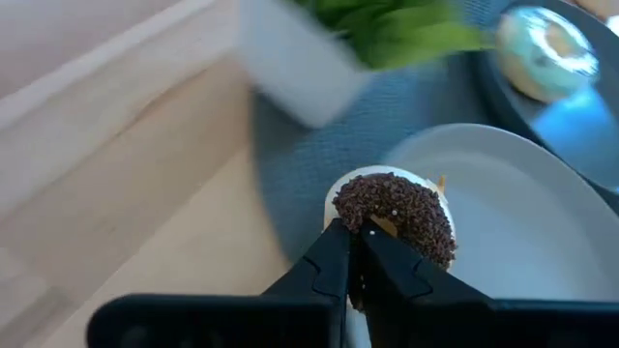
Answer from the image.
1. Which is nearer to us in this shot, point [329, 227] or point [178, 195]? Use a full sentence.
Of point [329, 227] and point [178, 195], the one in front from the camera's view is point [329, 227].
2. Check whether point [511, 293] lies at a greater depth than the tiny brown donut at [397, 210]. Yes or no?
yes
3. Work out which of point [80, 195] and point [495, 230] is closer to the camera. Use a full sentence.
Out of point [80, 195] and point [495, 230], closest to the camera is point [80, 195].
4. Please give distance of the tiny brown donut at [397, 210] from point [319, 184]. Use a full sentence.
In the real scene, the tiny brown donut at [397, 210] and point [319, 184] are separated by 7.8 cm, point to point.
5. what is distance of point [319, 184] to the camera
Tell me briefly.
In camera coordinates, point [319, 184] has a depth of 17.4 cm.
